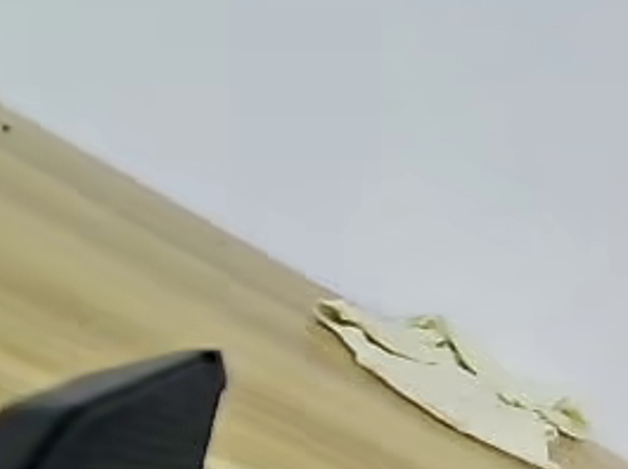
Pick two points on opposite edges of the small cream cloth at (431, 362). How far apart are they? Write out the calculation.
Actual size ≈ 21.4 cm
Opposite edges: (332, 299), (554, 441)
Size in the image = √((554 - 332)² + (441 - 299)²) = 264 px
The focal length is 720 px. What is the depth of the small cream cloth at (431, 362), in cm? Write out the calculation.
Distance from the camera = focal length · actual size / size in the image = 720 · 21.4 / 264 = 58.4 cm
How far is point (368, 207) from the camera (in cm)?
59.9
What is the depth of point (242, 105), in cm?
57.1
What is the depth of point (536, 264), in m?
0.62
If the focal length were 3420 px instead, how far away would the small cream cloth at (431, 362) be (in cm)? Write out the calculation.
Distance from the camera = focal length · actual size / size in the image = 3420 · 21.4 / 264 = 277.2 cm
